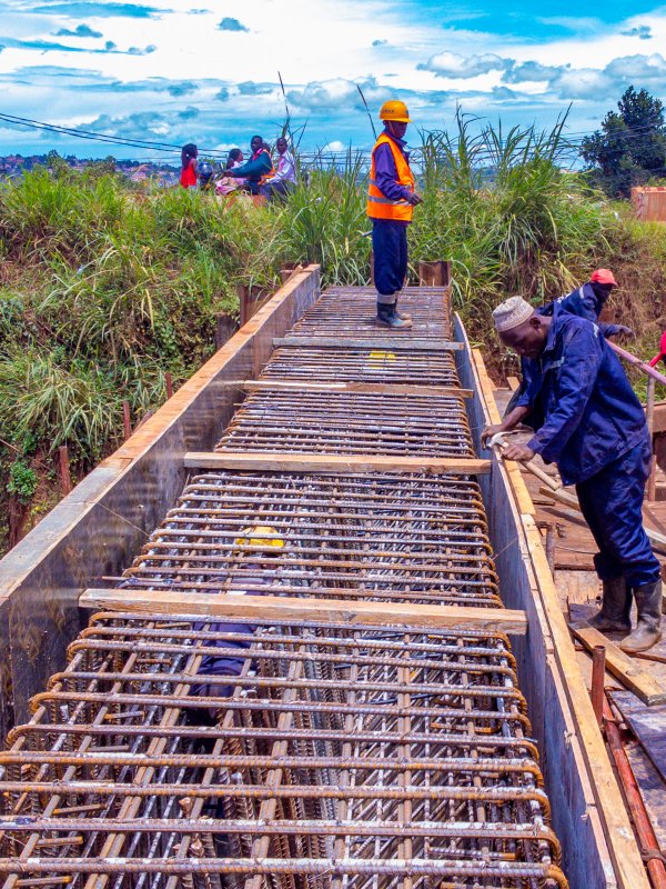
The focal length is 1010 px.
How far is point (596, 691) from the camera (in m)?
3.352
